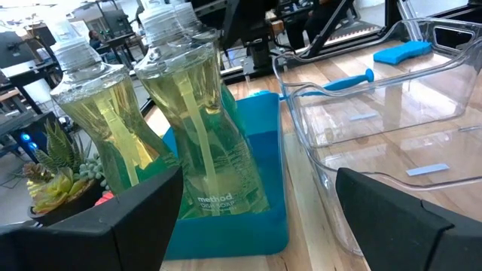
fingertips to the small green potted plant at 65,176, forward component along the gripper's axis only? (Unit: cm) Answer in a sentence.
Along the tool axis, the small green potted plant at 65,176 sits beyond the tool tip by 20.0cm.
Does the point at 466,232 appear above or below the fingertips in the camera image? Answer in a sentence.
The point at 466,232 appears below the fingertips in the camera image.
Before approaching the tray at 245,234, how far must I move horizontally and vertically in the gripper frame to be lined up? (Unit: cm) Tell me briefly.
Go 0.8cm left and 11.0cm down.
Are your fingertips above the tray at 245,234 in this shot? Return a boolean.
True.
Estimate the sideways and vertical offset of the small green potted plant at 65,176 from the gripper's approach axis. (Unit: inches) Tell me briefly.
The gripper should go 10.1in left and 4.3in down.
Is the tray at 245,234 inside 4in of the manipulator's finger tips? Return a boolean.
false
